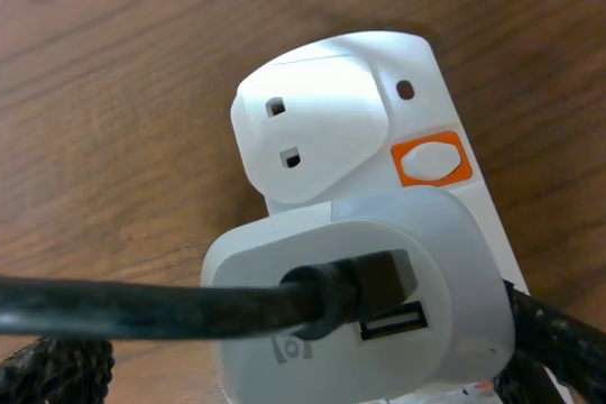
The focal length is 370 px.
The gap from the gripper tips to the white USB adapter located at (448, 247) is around 48 millimeters.
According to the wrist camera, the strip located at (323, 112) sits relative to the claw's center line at 49 millimeters up.
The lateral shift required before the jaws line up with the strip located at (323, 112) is 15 millimeters to the right.
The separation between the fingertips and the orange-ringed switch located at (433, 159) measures 67 millimeters.
